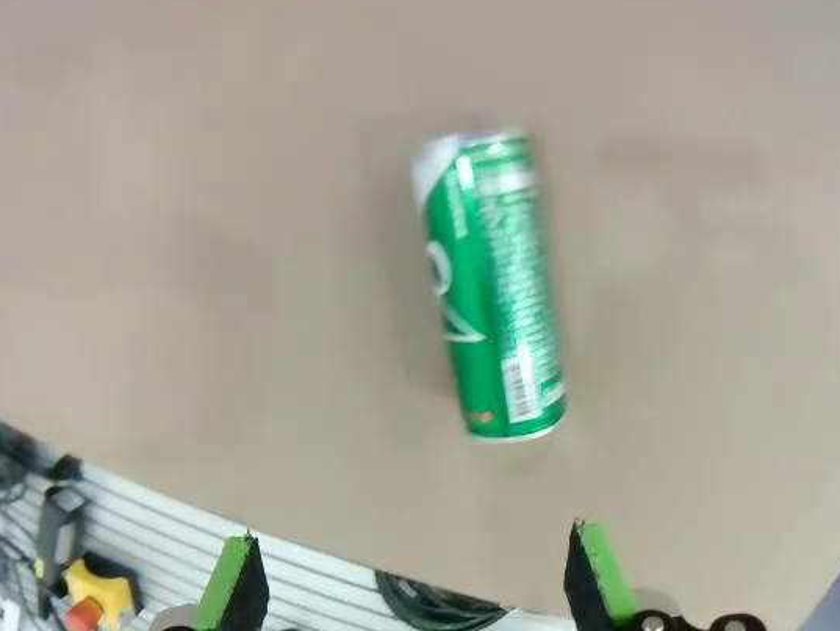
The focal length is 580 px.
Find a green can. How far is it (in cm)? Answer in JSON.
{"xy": [476, 180], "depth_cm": 21.5}
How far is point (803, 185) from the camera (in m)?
0.224
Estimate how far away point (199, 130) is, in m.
0.285
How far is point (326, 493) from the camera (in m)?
0.349
